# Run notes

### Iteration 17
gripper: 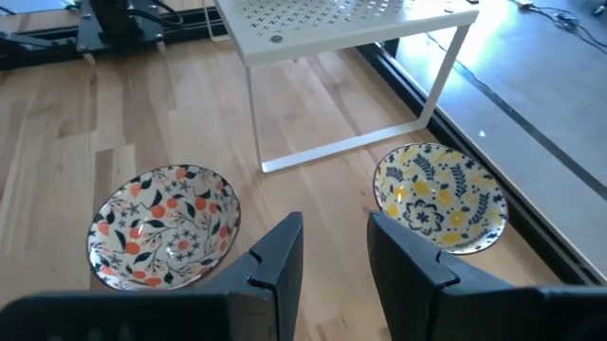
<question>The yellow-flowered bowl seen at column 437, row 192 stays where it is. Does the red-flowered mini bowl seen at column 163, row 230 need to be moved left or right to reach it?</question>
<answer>right</answer>

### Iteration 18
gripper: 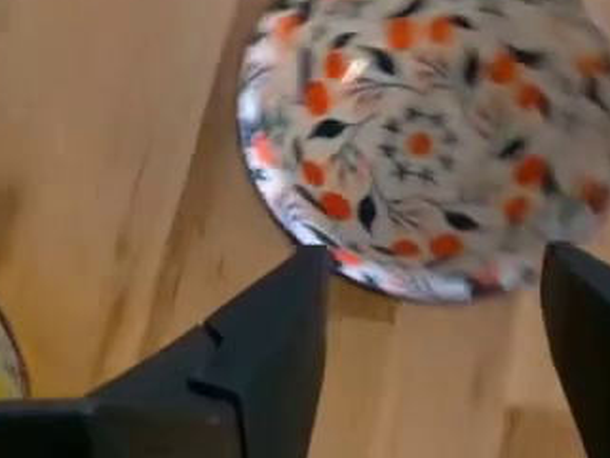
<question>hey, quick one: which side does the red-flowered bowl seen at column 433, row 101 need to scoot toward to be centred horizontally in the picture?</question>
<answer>left</answer>

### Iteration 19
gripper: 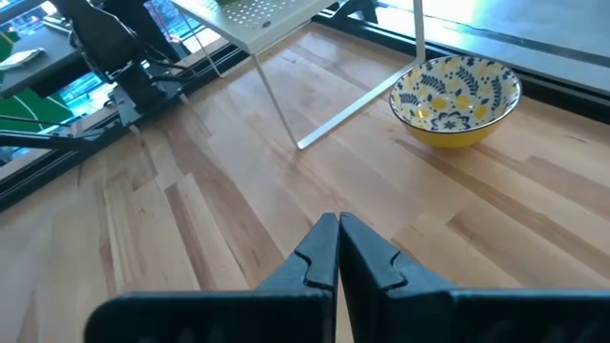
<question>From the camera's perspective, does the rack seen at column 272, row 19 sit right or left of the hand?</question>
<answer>left</answer>
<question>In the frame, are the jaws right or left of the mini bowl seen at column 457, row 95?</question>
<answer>left</answer>
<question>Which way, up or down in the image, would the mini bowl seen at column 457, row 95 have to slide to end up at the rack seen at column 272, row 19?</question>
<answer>up</answer>
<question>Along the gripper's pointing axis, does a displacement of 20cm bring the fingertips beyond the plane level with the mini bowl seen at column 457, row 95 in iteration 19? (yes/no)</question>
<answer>no</answer>
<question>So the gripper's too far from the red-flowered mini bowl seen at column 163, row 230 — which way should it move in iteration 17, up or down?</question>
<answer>down</answer>
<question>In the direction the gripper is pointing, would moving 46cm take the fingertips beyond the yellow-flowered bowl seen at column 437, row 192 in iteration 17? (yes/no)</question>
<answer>yes</answer>
